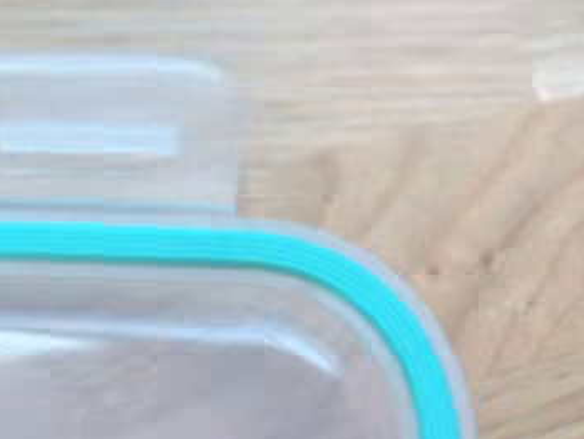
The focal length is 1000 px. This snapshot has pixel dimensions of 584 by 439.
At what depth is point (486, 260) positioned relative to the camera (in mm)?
201

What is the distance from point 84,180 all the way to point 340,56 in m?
0.059

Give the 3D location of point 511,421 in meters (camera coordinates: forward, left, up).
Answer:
(0.193, -0.041, -0.038)

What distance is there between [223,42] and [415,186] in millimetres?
49

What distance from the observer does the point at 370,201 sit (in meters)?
0.200

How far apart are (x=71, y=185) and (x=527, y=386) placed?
95 millimetres

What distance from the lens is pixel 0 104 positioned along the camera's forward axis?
0.187 meters

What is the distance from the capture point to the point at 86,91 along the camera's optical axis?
0.191m

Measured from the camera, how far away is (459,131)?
208 millimetres

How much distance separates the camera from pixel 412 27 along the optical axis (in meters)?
0.212

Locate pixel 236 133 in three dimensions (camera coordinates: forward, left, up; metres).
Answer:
(0.197, 0.011, 0.017)

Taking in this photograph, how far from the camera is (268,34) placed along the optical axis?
8.04 inches

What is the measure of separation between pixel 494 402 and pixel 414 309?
2.3 centimetres

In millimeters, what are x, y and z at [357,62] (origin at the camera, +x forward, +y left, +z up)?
(207, -14, 33)

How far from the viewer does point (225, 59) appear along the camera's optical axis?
0.201 meters

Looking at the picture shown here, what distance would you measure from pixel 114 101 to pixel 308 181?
0.041m

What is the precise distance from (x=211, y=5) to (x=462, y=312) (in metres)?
0.079

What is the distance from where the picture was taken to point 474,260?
0.201 meters
